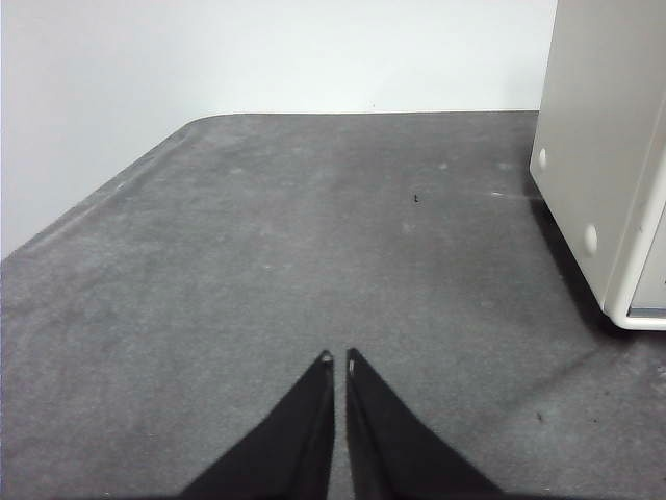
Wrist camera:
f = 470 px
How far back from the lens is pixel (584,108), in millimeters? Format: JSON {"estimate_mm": 301}
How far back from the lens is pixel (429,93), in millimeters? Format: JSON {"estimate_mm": 671}
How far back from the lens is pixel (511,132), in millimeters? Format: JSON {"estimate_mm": 598}
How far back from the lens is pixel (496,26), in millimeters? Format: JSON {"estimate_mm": 617}
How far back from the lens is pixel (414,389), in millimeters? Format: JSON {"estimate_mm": 264}
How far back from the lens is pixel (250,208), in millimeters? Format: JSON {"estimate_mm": 463}
